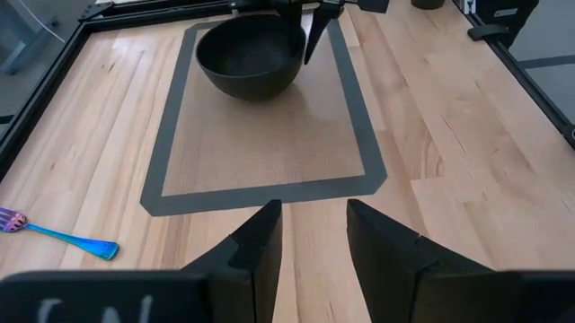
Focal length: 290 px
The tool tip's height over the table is 0.19 meters.
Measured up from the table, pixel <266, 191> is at 0.00 meters.
